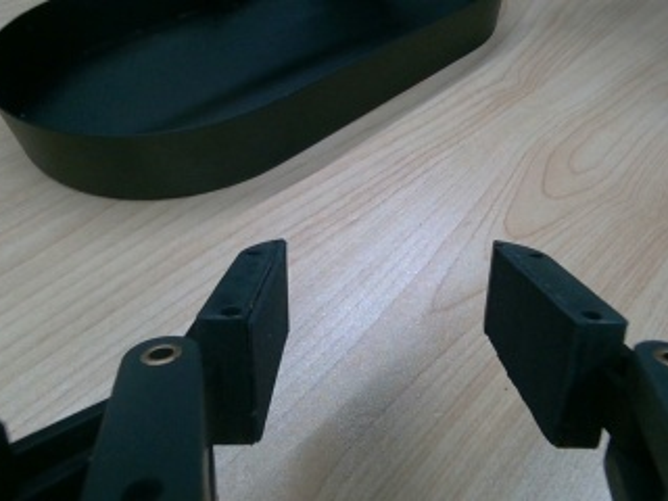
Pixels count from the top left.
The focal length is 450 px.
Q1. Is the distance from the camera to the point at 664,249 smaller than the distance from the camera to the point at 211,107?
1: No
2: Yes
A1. 2

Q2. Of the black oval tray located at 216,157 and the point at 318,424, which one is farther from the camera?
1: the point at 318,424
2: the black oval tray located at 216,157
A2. 2

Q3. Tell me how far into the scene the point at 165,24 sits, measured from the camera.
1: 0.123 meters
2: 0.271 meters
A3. 2

